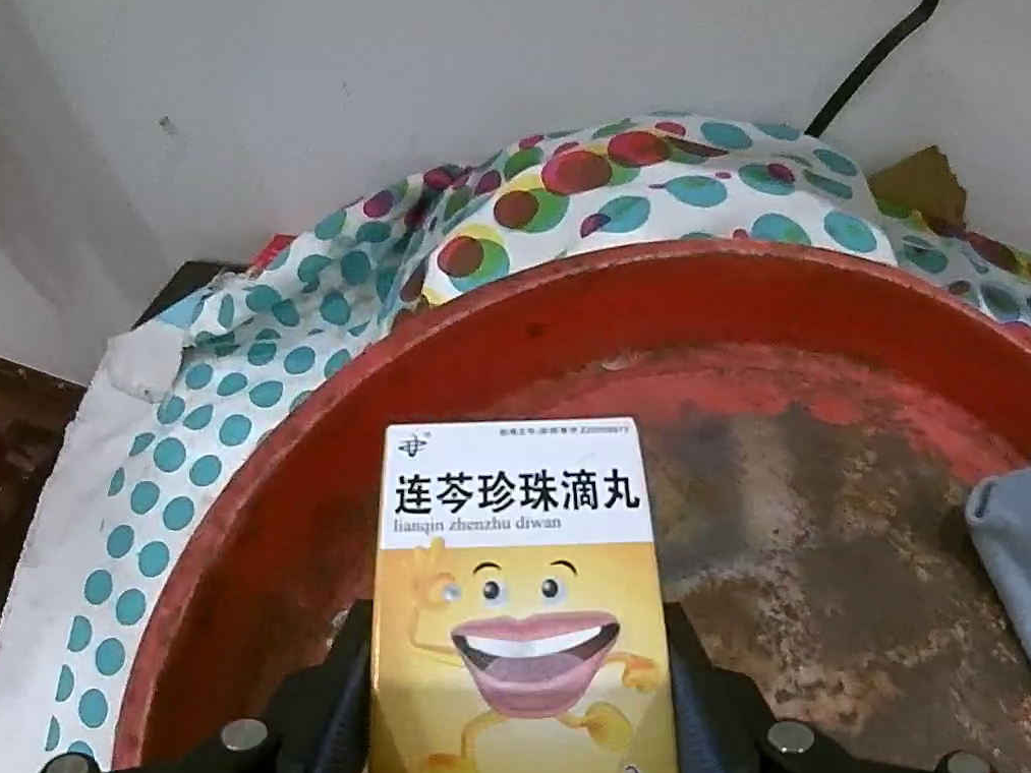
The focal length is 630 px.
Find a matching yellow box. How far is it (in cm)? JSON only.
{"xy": [523, 706], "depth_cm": 9.6}
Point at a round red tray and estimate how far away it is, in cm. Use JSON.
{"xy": [817, 403], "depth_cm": 19.4}
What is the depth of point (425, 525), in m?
0.11
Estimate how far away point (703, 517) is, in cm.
17.5
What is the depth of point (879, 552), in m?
0.16
